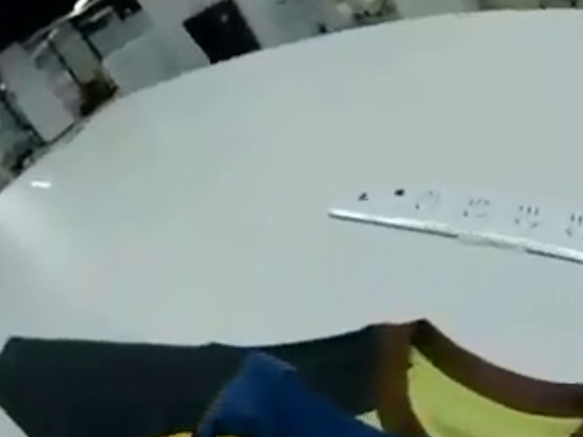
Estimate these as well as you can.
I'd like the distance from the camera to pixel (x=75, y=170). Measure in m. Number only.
0.962

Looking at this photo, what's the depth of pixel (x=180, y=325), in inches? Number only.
12.6

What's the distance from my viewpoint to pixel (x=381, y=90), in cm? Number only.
52.8

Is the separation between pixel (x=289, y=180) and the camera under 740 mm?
Yes

